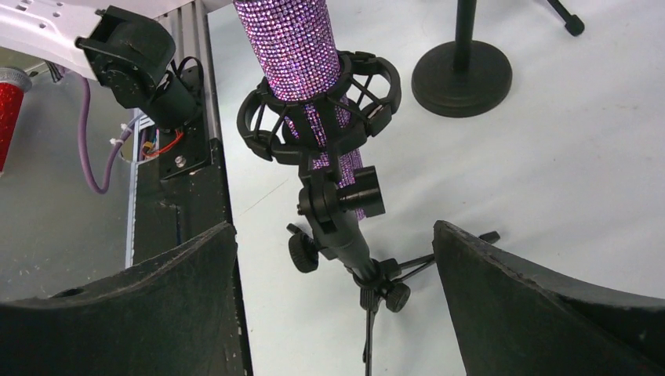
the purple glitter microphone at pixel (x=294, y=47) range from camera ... 15.5 centimeters.
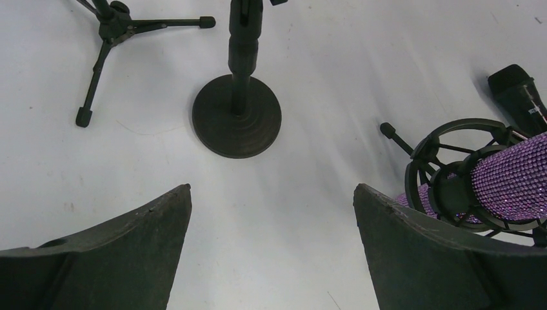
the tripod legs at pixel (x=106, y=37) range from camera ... 32.1 centimeters.
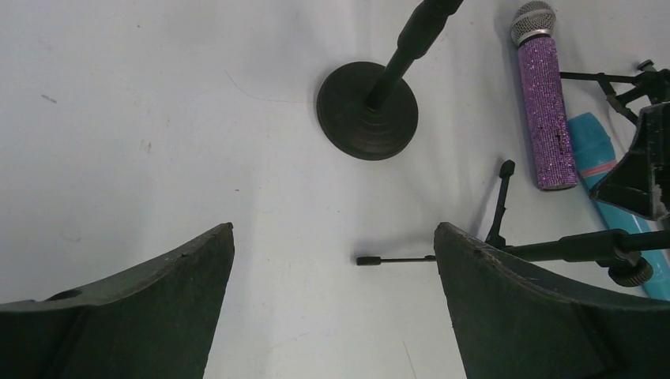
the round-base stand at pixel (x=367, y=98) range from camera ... 34.3 centimeters.
